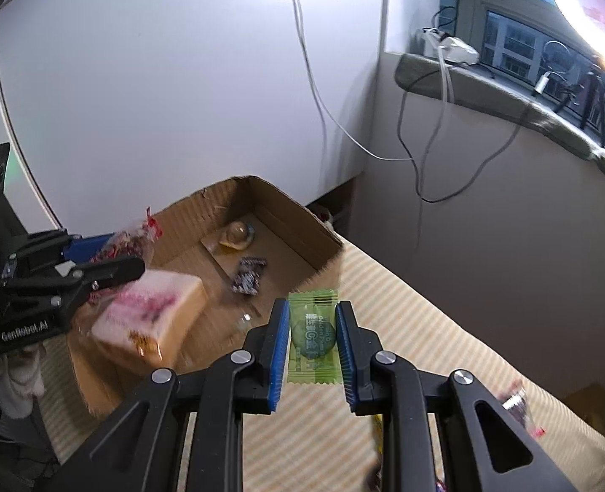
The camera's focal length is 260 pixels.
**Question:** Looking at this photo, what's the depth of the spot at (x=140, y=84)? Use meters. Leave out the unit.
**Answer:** 0.205

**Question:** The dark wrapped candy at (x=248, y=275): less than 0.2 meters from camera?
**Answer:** No

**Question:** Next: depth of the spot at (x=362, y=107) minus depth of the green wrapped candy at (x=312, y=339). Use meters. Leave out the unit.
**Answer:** 0.381

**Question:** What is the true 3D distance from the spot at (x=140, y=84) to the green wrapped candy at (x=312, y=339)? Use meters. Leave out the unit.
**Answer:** 0.302

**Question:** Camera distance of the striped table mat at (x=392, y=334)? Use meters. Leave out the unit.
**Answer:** 0.225

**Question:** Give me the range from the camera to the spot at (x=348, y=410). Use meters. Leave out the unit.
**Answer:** 0.182

